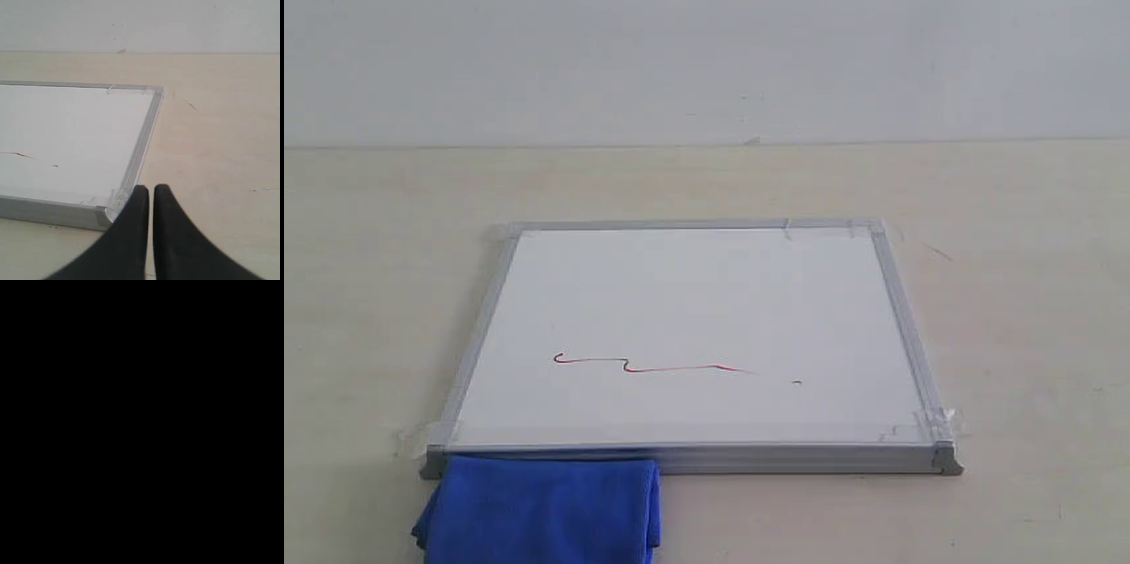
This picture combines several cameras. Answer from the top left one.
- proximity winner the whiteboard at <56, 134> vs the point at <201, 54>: The whiteboard at <56, 134>.
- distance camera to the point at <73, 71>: 63.6 centimetres.
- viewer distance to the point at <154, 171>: 36.8 centimetres.
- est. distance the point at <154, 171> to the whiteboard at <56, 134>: 17.4 centimetres.
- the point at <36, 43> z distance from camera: 74.1 centimetres.
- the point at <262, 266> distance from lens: 26.3 centimetres.
